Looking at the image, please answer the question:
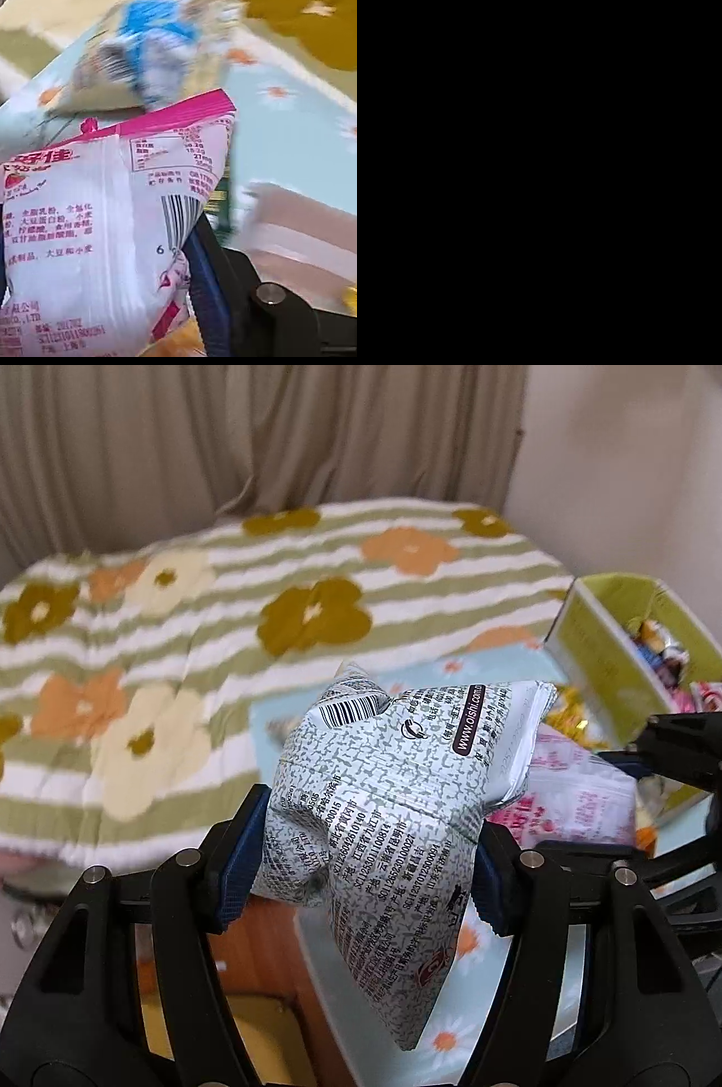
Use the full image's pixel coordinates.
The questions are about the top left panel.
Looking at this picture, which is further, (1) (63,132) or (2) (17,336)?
(1) (63,132)

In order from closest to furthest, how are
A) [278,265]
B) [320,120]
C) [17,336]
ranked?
[17,336] → [278,265] → [320,120]

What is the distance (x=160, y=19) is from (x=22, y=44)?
38.5 centimetres

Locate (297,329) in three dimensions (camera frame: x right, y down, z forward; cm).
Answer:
(2.5, 3.1, 7.6)

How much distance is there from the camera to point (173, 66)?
0.262m

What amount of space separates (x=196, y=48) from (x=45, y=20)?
0.424m

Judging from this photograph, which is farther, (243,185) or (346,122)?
(346,122)

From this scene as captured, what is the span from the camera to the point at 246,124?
0.311m

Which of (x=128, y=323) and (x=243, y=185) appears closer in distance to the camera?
(x=128, y=323)

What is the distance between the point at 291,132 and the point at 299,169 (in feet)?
0.110

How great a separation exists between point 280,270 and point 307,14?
57.8 centimetres

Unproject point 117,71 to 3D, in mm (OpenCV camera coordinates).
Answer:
(-42, -73, 270)

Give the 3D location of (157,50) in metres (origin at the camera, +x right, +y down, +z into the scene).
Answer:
(-0.013, -0.083, 0.254)

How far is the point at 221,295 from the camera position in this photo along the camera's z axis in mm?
88

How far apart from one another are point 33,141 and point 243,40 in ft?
1.418

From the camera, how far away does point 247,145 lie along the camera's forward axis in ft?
0.992

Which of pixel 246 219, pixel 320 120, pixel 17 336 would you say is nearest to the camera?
pixel 17 336

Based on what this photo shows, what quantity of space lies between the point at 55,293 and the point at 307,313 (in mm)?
55

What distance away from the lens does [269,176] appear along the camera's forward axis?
0.293 m

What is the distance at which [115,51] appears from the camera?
26.0 cm

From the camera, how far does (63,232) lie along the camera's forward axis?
9.2 centimetres

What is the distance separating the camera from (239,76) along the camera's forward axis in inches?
13.13

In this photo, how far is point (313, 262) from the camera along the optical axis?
0.770ft
